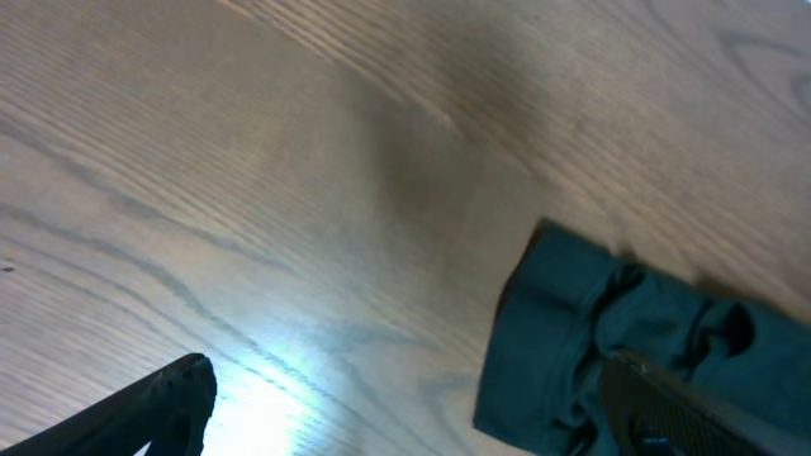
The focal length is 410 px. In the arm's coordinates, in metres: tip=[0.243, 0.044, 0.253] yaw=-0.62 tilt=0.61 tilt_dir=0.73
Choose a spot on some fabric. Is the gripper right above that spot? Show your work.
Fabric: pixel (592, 304)
Where the gripper would land: (358, 309)
Offset right in the image ≈ 0.216 m
Offset up in the image ≈ 0.006 m
Image right, in the arm's axes = (cos(yaw), sin(yaw)) = (cos(-0.62), sin(-0.62)) = (0.814, -0.581)
Image up, in the arm's axes = (-sin(yaw), cos(yaw)) = (0.581, 0.814)
Move = offset right * image right + offset up * image up = 0.216 * (0.814, -0.581) + 0.006 * (0.581, 0.814) = (0.179, -0.121) m
Target = tip + move = (0.243, 0.044) + (0.179, -0.121) = (0.422, -0.077) m
Distance to move = sqrt(0.179^2 + (-0.121)^2) = 0.216 m
Lined up (within 0.02 m)? 0.216 >= 0.02, so no
